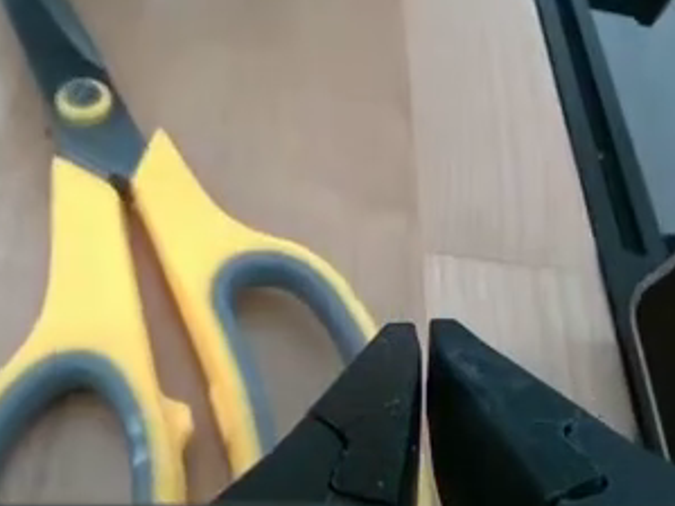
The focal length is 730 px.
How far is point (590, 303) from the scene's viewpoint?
0.167m

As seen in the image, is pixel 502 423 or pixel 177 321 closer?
pixel 502 423

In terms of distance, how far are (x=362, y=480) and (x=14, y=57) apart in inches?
5.84

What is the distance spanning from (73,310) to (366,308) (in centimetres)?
5.7

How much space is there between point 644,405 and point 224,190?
0.324 ft

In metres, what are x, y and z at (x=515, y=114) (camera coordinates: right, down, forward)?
(0.049, -0.038, 0.197)

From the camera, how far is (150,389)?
0.128 m

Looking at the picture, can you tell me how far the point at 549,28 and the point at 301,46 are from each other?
8.1 cm

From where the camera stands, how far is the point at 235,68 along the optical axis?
0.604 feet

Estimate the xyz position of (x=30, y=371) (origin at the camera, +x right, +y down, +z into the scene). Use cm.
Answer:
(-5.2, 2.0, 12.6)

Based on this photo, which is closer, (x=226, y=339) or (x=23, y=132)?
(x=226, y=339)

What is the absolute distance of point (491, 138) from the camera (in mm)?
190

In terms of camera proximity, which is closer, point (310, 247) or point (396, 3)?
point (310, 247)

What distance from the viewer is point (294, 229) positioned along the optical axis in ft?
0.526

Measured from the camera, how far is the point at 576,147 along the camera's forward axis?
0.633 ft

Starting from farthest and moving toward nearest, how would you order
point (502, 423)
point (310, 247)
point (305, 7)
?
point (305, 7), point (310, 247), point (502, 423)

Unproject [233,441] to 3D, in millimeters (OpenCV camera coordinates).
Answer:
(-18, 32, 126)

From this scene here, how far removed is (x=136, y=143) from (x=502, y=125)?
9.5cm

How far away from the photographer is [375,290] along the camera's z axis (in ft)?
0.513

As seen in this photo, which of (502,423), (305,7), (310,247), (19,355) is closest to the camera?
(502,423)

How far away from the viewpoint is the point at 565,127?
0.652 feet

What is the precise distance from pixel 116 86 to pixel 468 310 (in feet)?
0.318

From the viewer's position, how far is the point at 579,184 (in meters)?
0.188
